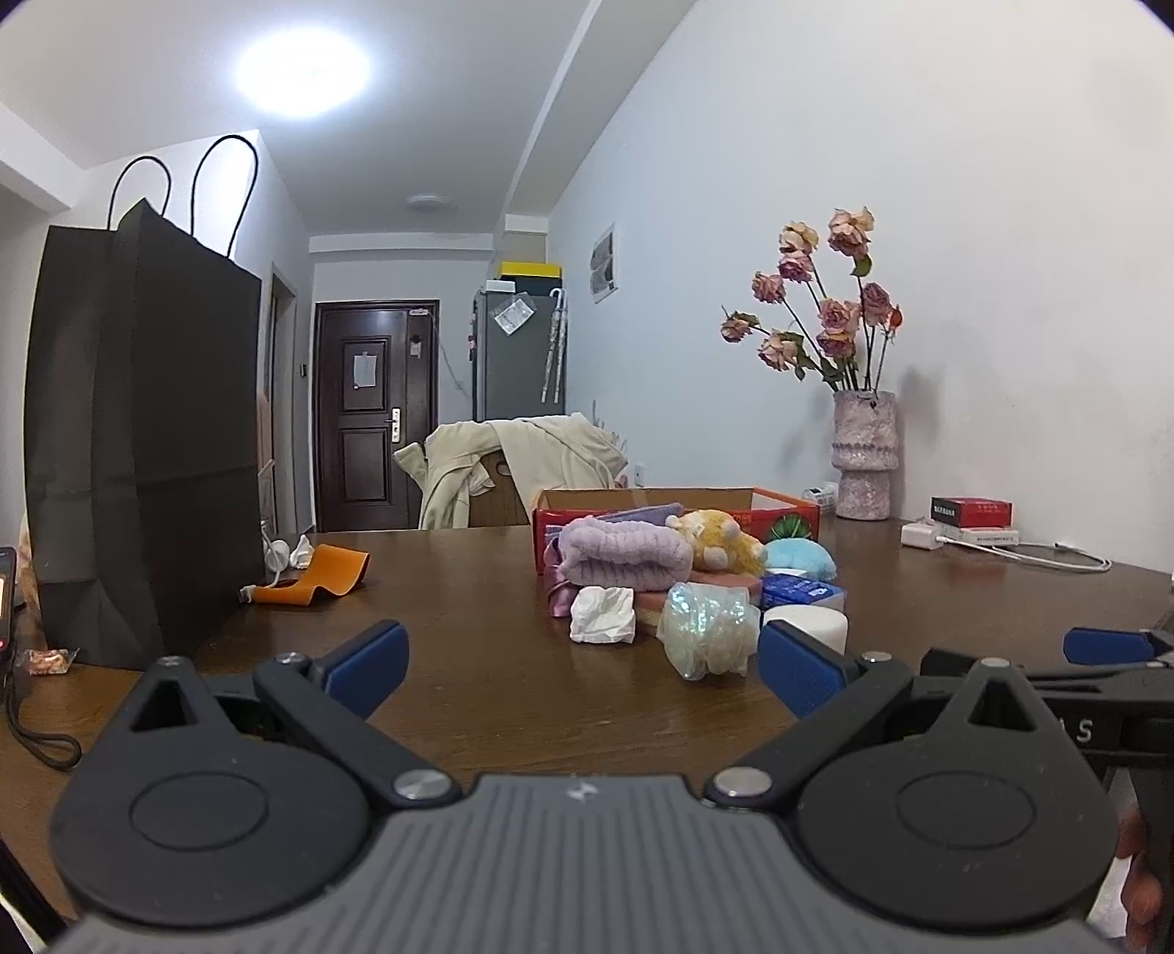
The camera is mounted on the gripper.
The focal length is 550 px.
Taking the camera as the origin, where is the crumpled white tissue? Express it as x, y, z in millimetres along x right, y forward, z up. (13, 389, -91)
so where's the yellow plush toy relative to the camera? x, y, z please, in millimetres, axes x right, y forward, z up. (111, 456, -44)
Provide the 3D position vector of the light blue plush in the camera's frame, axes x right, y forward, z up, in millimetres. (217, 521, -72)
